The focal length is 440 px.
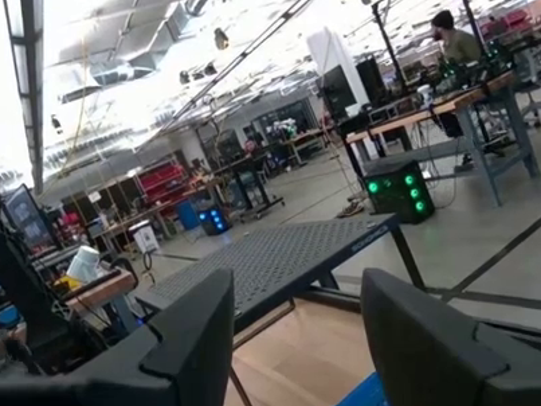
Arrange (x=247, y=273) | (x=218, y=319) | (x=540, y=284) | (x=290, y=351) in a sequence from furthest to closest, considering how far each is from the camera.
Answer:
(x=540, y=284) > (x=290, y=351) > (x=247, y=273) > (x=218, y=319)

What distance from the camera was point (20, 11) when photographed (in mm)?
2722

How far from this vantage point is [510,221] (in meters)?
2.821

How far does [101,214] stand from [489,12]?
4.307 meters

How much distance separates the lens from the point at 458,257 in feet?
8.686

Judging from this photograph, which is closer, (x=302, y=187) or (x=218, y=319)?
(x=218, y=319)

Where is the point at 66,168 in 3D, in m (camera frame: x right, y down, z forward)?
(-2.178, -0.364, 4.610)

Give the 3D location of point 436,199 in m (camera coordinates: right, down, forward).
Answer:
(1.450, -0.028, 3.833)

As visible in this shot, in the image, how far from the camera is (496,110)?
352.3 cm

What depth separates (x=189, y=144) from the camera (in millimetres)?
4904

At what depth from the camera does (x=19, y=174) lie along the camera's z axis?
4.228m

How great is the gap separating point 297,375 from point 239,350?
159 mm

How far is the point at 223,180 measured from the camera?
4.903m

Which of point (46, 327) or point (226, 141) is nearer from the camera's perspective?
point (46, 327)

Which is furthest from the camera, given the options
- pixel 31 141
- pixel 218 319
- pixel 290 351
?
pixel 31 141

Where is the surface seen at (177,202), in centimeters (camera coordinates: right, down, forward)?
(-102.1, -0.6, 478.5)

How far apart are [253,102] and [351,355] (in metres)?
4.602

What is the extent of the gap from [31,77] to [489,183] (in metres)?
3.621

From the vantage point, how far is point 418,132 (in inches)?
156.95

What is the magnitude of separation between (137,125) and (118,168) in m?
0.514

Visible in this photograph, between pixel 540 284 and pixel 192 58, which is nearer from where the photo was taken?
pixel 540 284

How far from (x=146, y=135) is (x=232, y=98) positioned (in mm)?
1028

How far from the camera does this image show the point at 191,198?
4.905 metres
